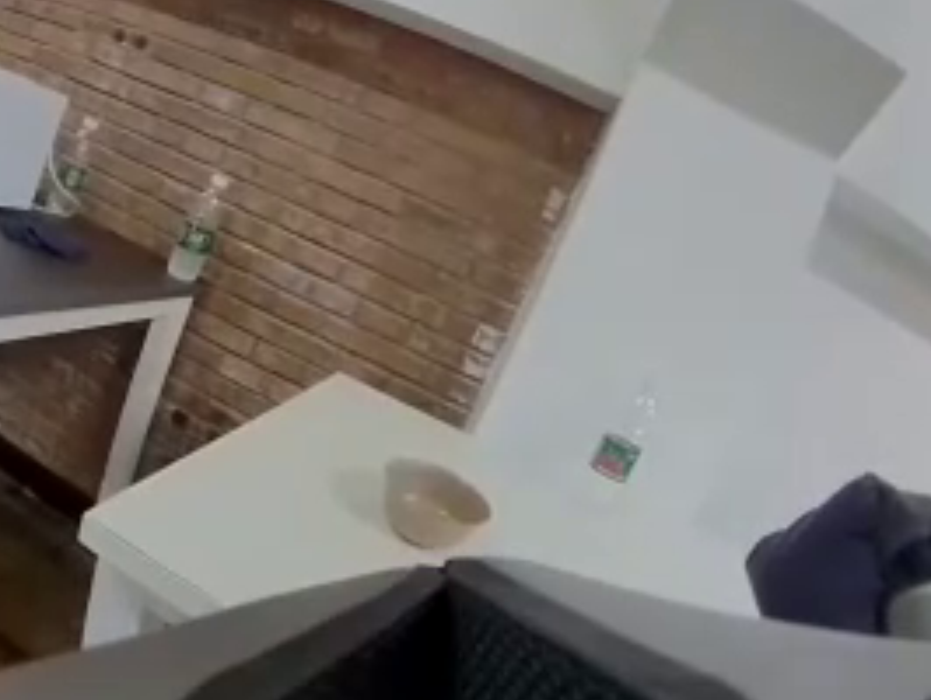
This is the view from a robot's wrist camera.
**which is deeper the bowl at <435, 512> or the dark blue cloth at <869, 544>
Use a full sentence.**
Out of the bowl at <435, 512> and the dark blue cloth at <869, 544>, the one further from the camera is the bowl.

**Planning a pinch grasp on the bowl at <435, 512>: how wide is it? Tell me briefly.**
In reality, the bowl at <435, 512> is 10.1 centimeters wide.

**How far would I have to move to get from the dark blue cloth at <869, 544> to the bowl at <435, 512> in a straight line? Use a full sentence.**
As the crow flies, the dark blue cloth at <869, 544> to the bowl at <435, 512> is 38.0 centimeters.

